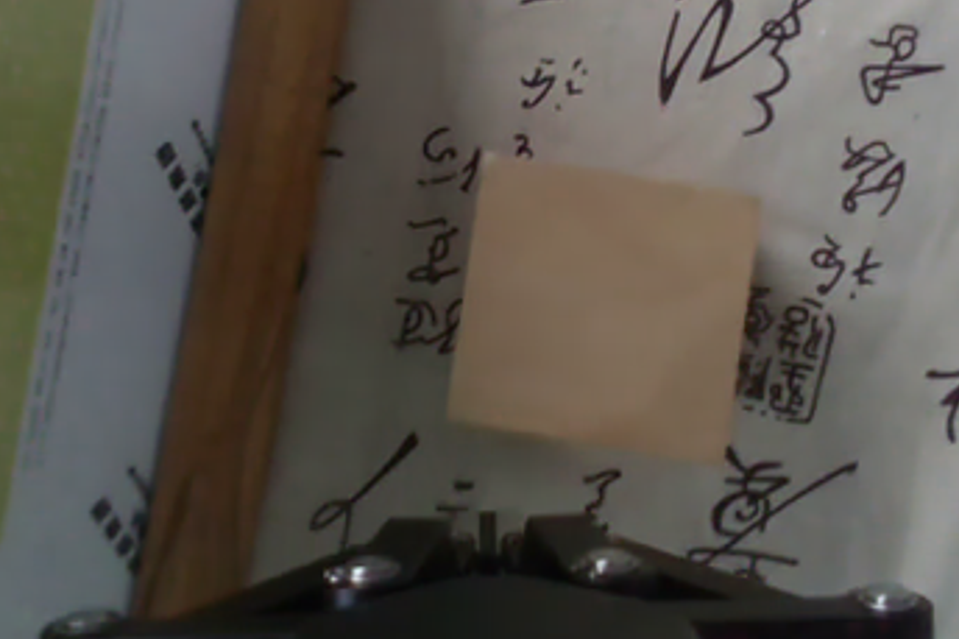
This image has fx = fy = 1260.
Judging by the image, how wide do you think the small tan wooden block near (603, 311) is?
Looks like 6.3 cm.

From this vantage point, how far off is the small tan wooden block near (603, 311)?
I'd estimate 28.1 cm.

